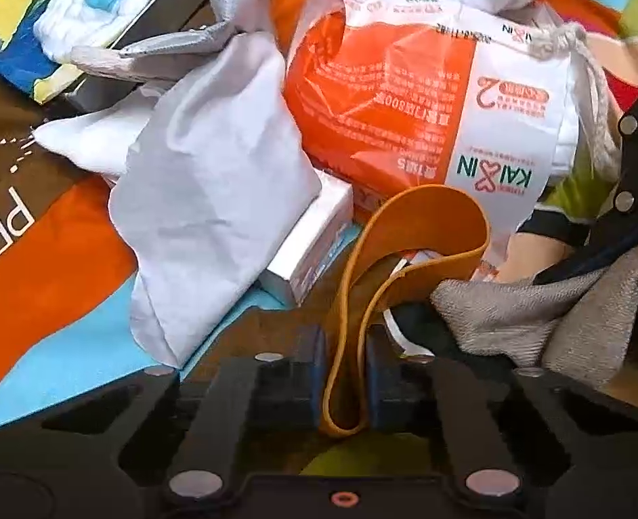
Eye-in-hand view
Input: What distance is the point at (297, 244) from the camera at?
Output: around 205 mm
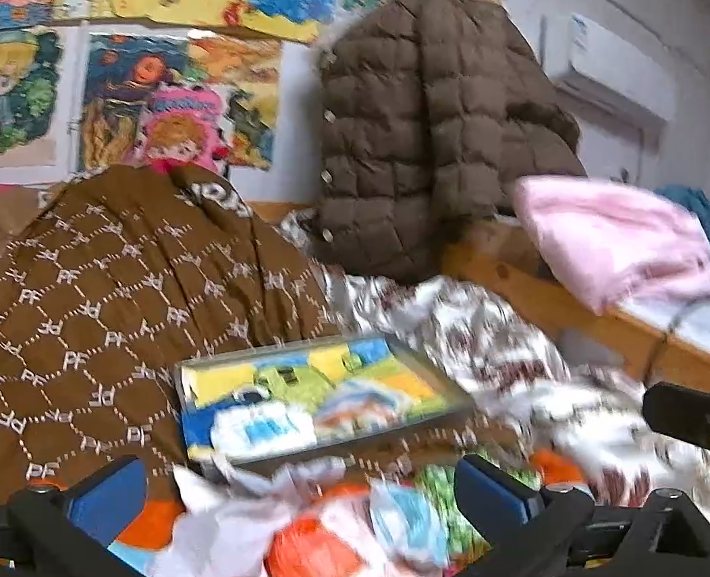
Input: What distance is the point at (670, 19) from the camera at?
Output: around 2066 mm
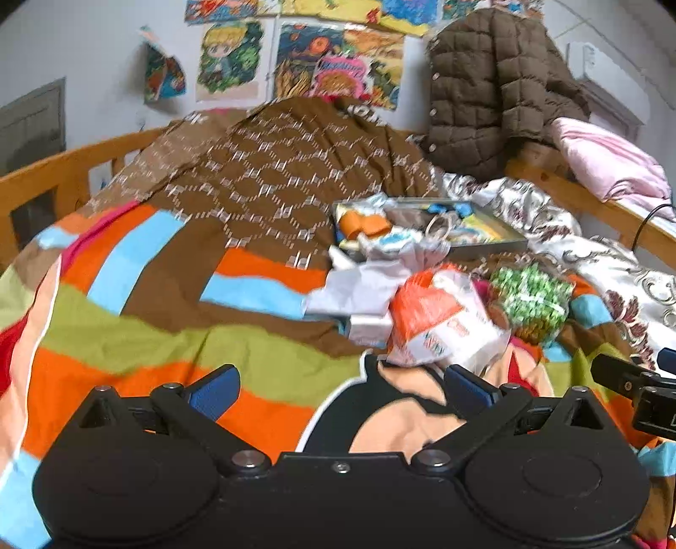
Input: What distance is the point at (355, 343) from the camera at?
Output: around 351 mm
